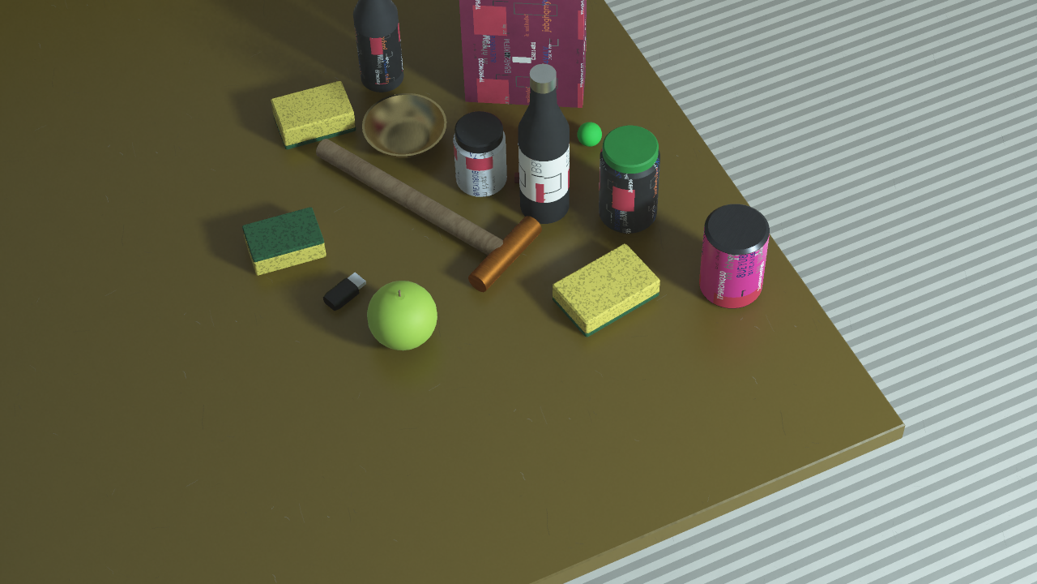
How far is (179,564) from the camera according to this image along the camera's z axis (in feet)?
6.680

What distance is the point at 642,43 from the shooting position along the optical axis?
356.2cm

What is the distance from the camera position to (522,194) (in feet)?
7.503

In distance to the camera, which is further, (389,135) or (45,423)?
(389,135)

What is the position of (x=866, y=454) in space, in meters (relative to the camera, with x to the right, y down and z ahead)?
(0.550, 0.257, 3.011)

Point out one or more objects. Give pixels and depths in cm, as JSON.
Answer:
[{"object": "bowl", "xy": [404, 125], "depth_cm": 240.4}, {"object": "sponge", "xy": [605, 289], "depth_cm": 220.9}]

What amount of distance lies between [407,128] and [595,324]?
0.392 meters

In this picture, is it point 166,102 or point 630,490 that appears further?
point 166,102

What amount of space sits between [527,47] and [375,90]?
22.3 cm

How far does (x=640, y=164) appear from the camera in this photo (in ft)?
7.209

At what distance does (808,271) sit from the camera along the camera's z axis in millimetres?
3232

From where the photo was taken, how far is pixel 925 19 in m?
3.586

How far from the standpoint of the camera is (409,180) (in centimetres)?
235.4

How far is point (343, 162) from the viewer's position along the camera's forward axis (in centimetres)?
234.5

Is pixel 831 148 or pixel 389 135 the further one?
pixel 831 148

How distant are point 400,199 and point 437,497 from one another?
41.2 cm

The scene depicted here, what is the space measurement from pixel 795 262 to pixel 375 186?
1.124m

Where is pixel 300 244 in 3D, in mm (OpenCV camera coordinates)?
(-258, -56, 2255)
